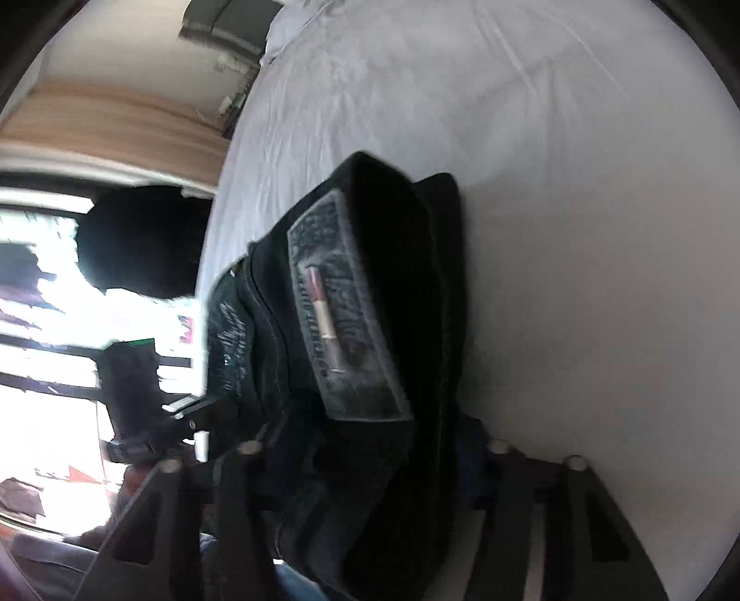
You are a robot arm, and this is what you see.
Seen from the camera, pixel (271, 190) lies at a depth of 13in.
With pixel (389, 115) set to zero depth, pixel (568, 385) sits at -4in.
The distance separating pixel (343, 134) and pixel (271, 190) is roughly 6in.
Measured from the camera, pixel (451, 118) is 6in away.
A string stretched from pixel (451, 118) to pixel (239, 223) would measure 15in.
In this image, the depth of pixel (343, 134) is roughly 9in.
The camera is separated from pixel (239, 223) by 16in.
